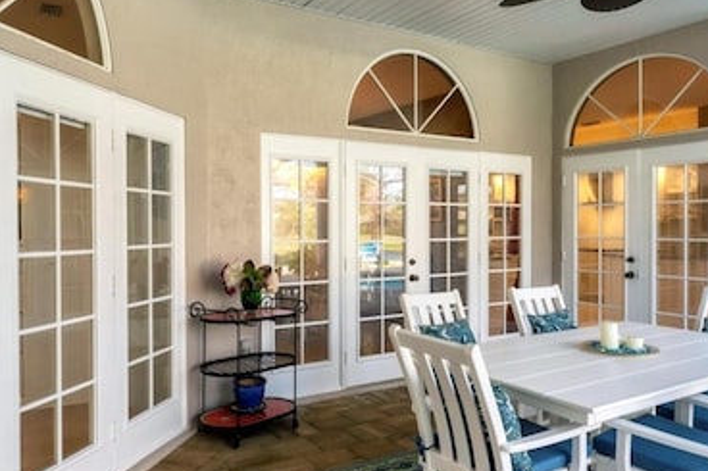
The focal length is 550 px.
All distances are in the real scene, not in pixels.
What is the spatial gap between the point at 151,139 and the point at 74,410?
1.58 metres

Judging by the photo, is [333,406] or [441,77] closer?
[333,406]

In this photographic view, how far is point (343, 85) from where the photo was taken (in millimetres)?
4651

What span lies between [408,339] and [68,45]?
2.17 m

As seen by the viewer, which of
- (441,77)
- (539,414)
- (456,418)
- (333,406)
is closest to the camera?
(456,418)

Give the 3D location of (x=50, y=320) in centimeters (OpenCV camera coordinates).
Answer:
(-143, 40, 252)

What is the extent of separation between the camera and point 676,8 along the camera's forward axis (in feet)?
15.0

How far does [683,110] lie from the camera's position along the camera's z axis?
16.7 feet

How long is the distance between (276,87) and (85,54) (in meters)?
1.72

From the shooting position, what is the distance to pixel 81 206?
8.94ft

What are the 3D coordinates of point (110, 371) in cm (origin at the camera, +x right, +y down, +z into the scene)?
(-131, 73, 290)

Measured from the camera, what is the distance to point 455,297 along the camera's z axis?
353 cm

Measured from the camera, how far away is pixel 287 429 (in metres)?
3.83

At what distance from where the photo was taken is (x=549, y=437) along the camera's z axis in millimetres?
2141

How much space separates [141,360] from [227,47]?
2322 millimetres

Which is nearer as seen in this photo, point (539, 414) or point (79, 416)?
point (79, 416)

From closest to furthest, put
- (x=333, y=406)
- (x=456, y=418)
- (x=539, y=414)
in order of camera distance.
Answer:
1. (x=456, y=418)
2. (x=539, y=414)
3. (x=333, y=406)

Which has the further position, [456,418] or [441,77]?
[441,77]

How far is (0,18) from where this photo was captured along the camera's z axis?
228cm

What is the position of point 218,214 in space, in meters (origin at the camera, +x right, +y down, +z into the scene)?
(-1.00, -0.16, 3.99)

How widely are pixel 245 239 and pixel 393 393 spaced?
71.7 inches

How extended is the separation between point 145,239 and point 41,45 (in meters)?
1.22

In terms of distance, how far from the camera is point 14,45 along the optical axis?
2.29 metres
